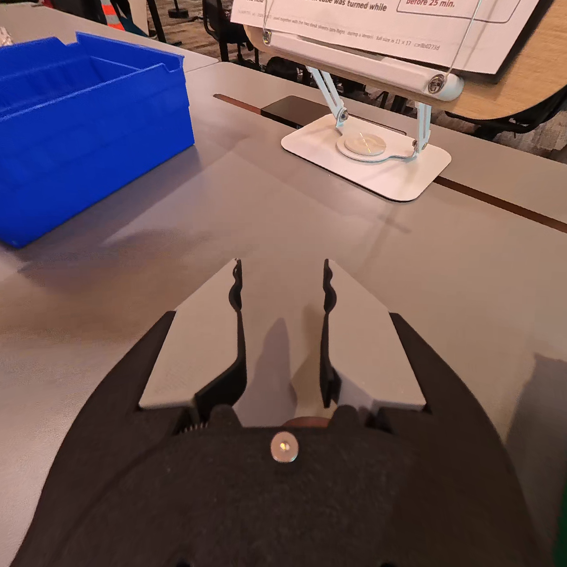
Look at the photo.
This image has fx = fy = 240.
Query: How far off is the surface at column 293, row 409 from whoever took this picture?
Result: About 17.0 cm from the camera.
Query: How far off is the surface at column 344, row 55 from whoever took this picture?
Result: About 21.7 cm from the camera.
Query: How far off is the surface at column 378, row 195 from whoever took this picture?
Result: About 31.0 cm from the camera.
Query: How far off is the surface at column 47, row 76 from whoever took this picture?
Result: About 33.5 cm from the camera.
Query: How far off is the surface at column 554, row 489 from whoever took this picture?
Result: About 14.7 cm from the camera.
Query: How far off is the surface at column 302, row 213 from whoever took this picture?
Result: About 28.8 cm from the camera.
